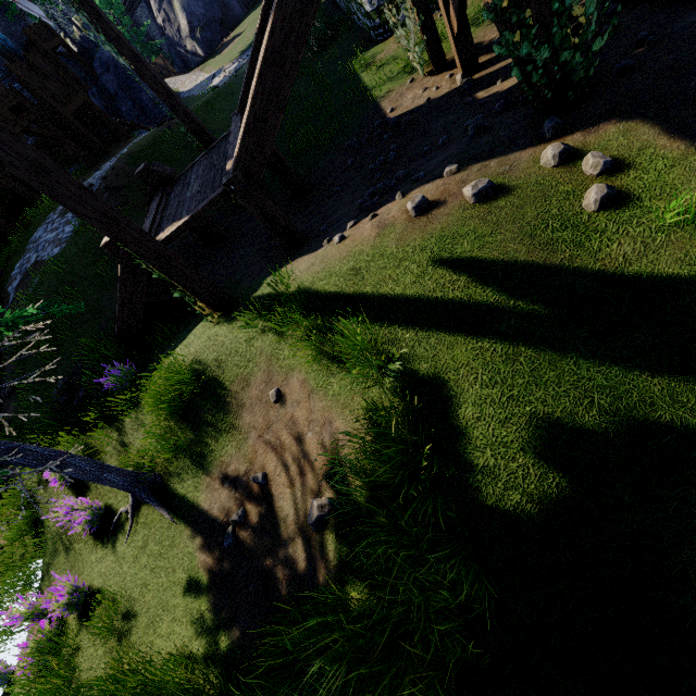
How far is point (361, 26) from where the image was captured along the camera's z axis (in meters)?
14.7

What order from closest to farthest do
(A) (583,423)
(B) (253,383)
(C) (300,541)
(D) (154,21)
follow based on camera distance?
(A) (583,423), (C) (300,541), (B) (253,383), (D) (154,21)

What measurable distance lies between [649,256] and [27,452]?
771 centimetres

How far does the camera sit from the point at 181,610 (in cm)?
458

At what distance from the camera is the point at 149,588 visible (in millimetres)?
5121

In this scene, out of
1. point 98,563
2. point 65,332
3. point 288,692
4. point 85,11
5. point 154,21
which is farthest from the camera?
point 154,21

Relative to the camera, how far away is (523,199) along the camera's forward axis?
415 centimetres

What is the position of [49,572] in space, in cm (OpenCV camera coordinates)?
(-575, 432, 670)

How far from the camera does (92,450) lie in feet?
24.0

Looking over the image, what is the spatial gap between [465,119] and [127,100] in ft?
112

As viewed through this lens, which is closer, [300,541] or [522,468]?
[522,468]

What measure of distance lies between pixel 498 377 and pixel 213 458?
175 inches

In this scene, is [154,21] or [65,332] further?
[154,21]

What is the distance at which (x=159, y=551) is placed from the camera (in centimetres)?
537

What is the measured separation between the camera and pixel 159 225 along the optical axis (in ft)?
24.8

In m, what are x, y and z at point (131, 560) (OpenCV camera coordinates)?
(-3.52, 3.45, 5.64)

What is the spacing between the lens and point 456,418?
3361 millimetres

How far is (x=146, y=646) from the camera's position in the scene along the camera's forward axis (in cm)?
458

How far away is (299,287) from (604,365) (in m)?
3.78

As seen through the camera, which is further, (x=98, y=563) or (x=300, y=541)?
(x=98, y=563)

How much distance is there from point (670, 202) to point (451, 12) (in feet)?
21.8

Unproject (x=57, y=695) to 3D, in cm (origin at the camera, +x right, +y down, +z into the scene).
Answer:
(-388, 464, 464)

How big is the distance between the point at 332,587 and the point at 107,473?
13.8 feet
